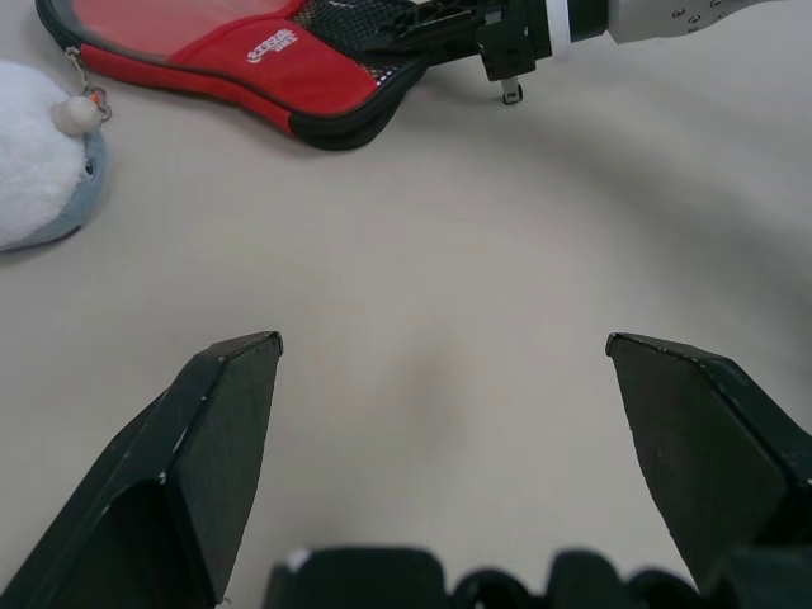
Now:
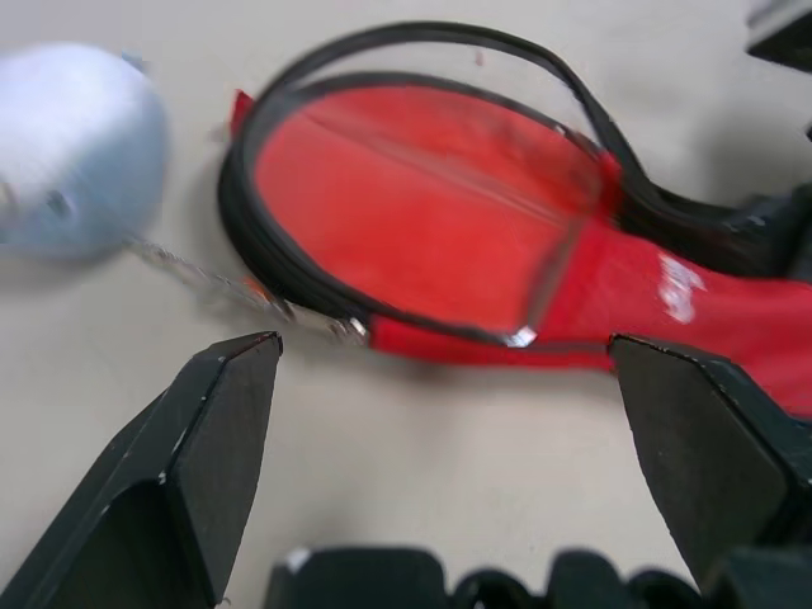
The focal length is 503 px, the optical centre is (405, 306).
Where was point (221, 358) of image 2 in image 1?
on the gripper
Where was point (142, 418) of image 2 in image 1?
on the gripper
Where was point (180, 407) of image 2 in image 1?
on the gripper
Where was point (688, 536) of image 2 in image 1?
on the gripper
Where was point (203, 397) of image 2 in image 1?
on the gripper
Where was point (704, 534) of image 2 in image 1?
on the gripper
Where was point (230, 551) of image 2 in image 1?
on the gripper
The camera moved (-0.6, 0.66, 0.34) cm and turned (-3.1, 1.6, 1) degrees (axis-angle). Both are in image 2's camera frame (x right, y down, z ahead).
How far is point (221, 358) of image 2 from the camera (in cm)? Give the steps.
Same point in image 1: it moves with the camera, so can't triangulate
Depth by eye: about 7.7 cm
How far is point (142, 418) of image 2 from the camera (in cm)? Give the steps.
Same point in image 1: it moves with the camera, so can't triangulate
Depth by eye: about 6.6 cm
